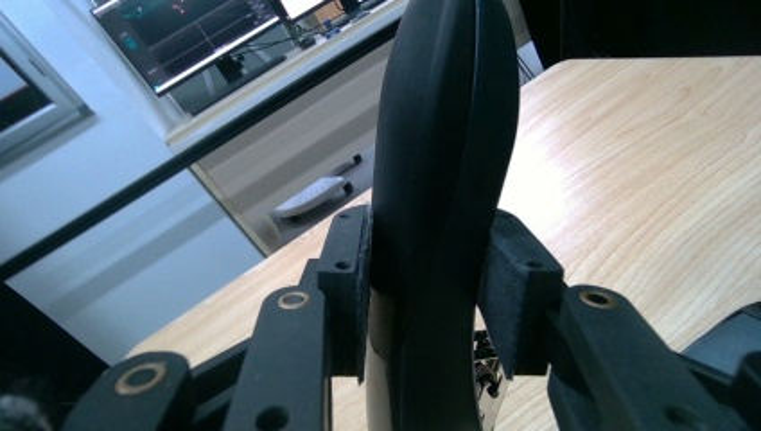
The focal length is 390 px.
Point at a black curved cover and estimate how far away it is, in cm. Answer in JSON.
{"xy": [447, 119], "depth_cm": 7.6}
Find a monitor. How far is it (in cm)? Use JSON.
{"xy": [173, 35], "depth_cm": 159.1}
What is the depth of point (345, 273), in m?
0.075
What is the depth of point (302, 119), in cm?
149.5
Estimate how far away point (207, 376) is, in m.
0.066
